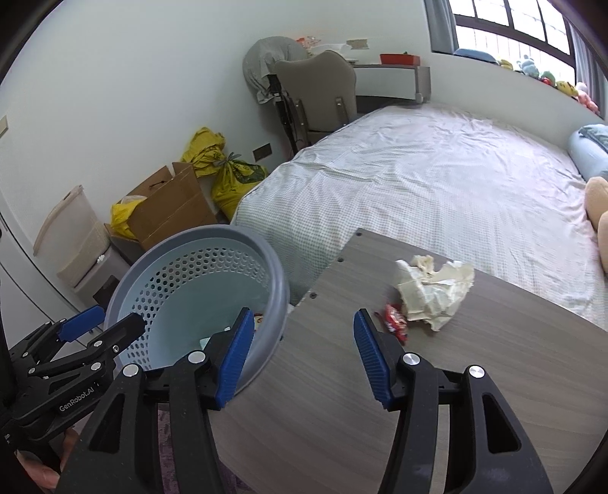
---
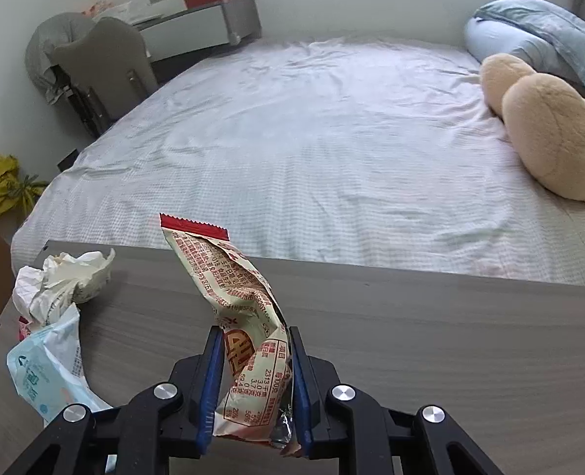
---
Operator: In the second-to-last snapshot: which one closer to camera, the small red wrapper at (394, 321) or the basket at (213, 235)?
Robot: The small red wrapper.
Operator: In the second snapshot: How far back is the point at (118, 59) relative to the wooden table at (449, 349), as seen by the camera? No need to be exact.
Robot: Approximately 735 mm.
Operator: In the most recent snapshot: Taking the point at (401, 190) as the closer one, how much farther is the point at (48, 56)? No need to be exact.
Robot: Approximately 430 mm.
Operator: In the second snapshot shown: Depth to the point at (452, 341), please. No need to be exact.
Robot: Approximately 143 mm.
